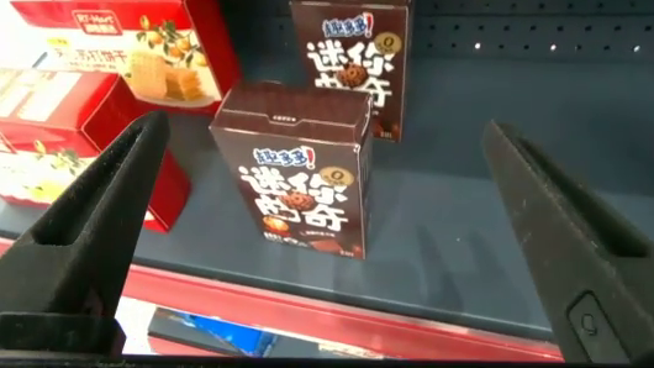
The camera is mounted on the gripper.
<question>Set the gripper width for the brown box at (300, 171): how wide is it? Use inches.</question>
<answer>3.4</answer>
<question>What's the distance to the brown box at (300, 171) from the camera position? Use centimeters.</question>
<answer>24.5</answer>
